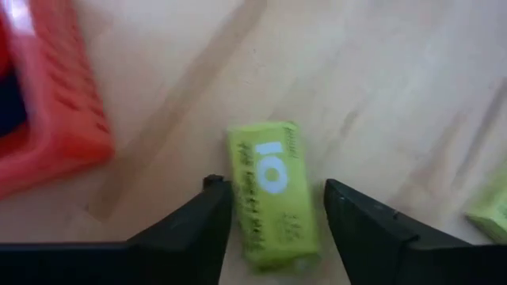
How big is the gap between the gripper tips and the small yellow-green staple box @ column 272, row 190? 1.1 centimeters
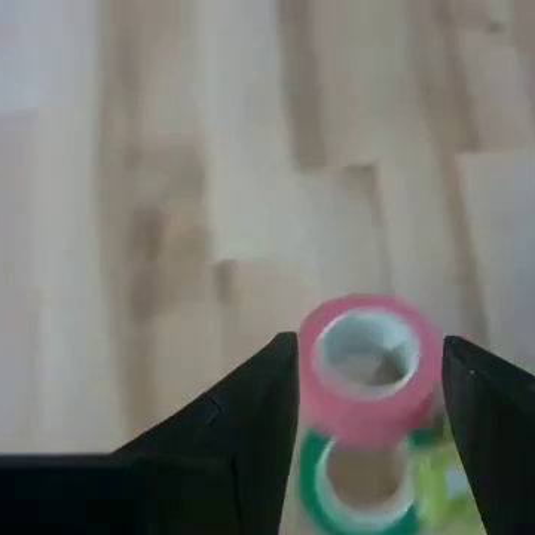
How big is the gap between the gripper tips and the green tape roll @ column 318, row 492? 14.7 centimeters
